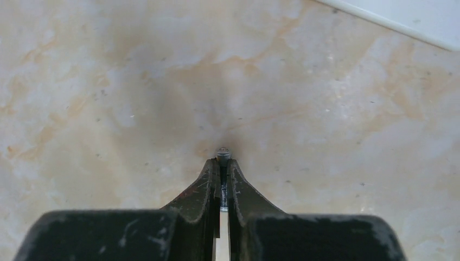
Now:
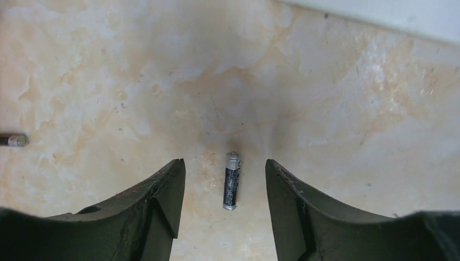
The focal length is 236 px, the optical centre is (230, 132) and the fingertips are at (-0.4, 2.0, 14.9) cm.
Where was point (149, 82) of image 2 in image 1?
[137, 67]
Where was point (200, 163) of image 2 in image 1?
[190, 159]
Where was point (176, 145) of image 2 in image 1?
[163, 139]
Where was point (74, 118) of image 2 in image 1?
[39, 105]
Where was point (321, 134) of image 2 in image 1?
[321, 132]
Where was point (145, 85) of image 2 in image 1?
[132, 70]
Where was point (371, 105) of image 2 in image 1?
[371, 104]
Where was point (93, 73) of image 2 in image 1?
[67, 53]
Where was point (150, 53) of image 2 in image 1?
[141, 35]
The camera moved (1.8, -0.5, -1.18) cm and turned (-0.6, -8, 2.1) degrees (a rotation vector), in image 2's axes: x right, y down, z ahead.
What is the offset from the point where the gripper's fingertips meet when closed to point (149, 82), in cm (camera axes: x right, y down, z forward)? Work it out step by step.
In image 1: (137, 67)
Lens distortion: small
Without the rotation = (137, 67) rotated by (0.6, 8, -2.1) degrees = (171, 70)
Shift in x = 171 - 149 = 22 px
Pixels from centre = 171 - 230 = -59 px
Depth = (focal length * move right - pixels from centre * move ahead) / shift = (236 * 1.8 - (-59) * (-1.18)) / 22 = (424.8 - 69.62) / 22 = 355.18 / 22 = 16.1 cm
Right of the camera = (x - centre x) * depth / focal length = (149 - 230) * 16.1 / 236 = -5.5 cm
Down from the camera = (y - centre y) * depth / focal length = (82 - 132) * 16.1 / 236 = -3.4 cm
From the fingertips = (right, down, depth) - fingertips = (-5.5, -3.4, 16.1) - (-0.4, 2.0, 14.9) = (-5.1, -5.4, 1.2) cm
Between the fingers? no
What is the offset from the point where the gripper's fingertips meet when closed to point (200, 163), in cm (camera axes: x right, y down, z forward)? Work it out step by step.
In image 1: (190, 159)
Lens distortion: small
Without the rotation = (190, 159) rotated by (0.6, 8, -2.1) degrees = (224, 157)
Shift in x = 224 - 200 = 24 px
Pixels from centre = 224 - 230 = -6 px
Depth = (focal length * move right - pixels from centre * move ahead) / shift = (236 * 1.8 - (-6) * (-1.18)) / 24 = (424.8 - 7.08) / 24 = 417.72 / 24 = 17.4 cm
Right of the camera = (x - centre x) * depth / focal length = (200 - 230) * 17.4 / 236 = -2.2 cm
Down from the camera = (y - centre y) * depth / focal length = (163 - 132) * 17.4 / 236 = 2.3 cm
From the fingertips = (right, down, depth) - fingertips = (-2.2, 2.3, 17.4) - (-0.4, 2.0, 14.9) = (-1.8, 0.3, 2.5) cm
Between the fingers? no
